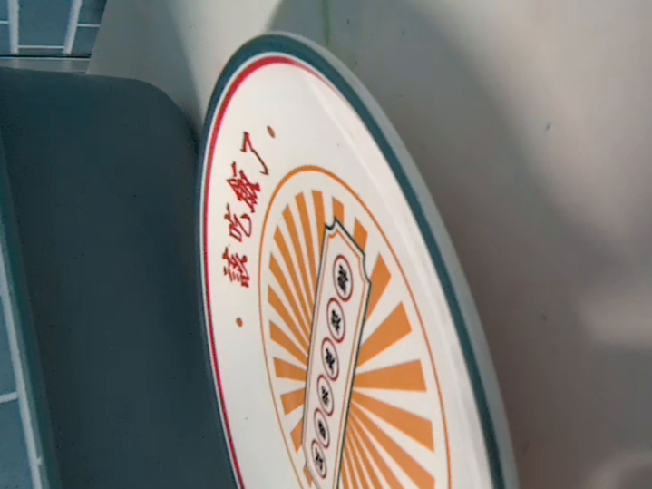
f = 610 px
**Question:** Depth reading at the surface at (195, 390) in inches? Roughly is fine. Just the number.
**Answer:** 11

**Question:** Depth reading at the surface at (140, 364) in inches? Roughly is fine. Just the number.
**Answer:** 10

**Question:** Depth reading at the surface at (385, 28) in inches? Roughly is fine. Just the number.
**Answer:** 5

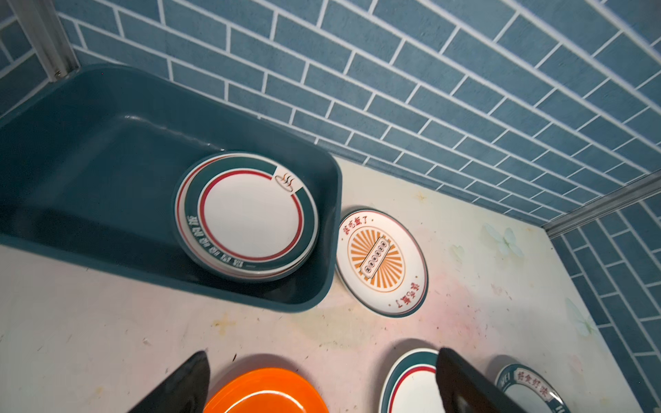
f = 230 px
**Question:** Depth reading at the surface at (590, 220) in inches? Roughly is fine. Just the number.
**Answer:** 25

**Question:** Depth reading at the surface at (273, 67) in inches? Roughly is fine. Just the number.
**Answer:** 15

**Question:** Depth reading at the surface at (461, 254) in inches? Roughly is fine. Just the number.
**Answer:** 19

